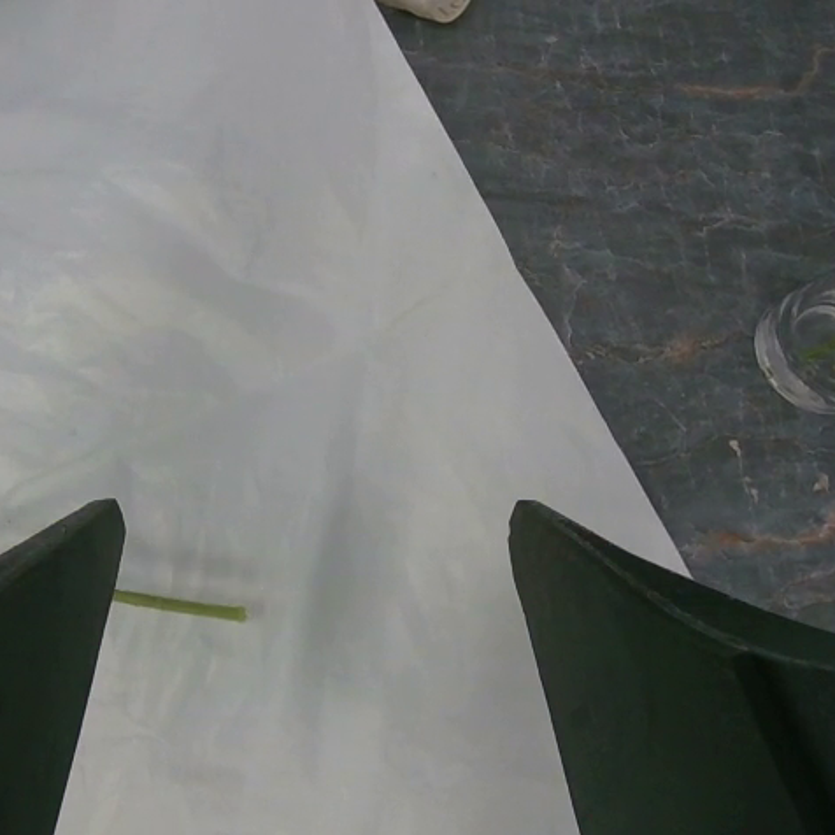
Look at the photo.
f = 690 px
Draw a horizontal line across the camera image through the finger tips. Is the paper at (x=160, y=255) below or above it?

Above.

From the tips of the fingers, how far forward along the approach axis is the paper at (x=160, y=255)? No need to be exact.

Around 201 mm.

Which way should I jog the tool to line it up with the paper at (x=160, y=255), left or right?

Left.

